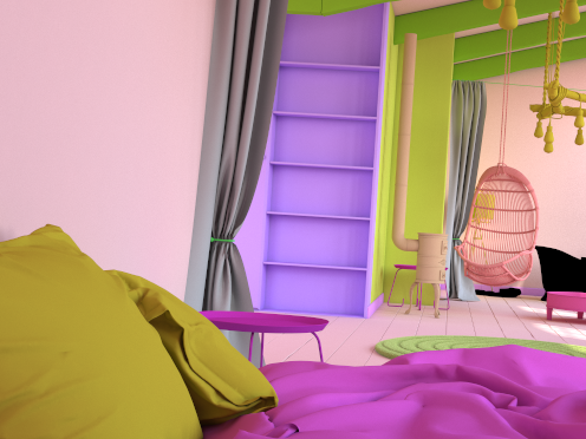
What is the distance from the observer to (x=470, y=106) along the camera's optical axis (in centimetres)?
1308

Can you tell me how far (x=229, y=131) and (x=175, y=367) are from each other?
2.76 meters

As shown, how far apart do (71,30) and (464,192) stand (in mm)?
10069

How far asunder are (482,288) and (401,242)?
484cm

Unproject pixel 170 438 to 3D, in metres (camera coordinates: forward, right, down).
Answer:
(2.32, -0.26, 0.48)

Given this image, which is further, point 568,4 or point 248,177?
point 568,4

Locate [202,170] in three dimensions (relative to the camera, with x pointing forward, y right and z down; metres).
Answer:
(5.16, -0.44, -0.24)

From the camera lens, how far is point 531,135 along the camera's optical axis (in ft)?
48.6

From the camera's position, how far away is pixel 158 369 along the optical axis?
7.88ft

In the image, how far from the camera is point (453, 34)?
38.6 feet

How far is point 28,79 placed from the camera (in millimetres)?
3093

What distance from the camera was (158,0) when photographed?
431cm

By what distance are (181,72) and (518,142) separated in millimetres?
10796

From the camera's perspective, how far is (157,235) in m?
4.52

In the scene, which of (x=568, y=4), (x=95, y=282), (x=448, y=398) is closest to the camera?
(x=95, y=282)

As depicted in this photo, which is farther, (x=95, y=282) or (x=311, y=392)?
(x=311, y=392)

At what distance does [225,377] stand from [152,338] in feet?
1.34

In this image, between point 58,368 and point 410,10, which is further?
point 410,10

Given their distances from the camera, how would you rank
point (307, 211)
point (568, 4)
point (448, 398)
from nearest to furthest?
1. point (448, 398)
2. point (568, 4)
3. point (307, 211)

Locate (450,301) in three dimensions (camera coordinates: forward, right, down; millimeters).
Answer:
(12628, 1917, 999)

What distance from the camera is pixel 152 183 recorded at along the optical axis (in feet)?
14.4

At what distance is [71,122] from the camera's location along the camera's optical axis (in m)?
3.45

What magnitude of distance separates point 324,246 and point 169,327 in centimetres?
726
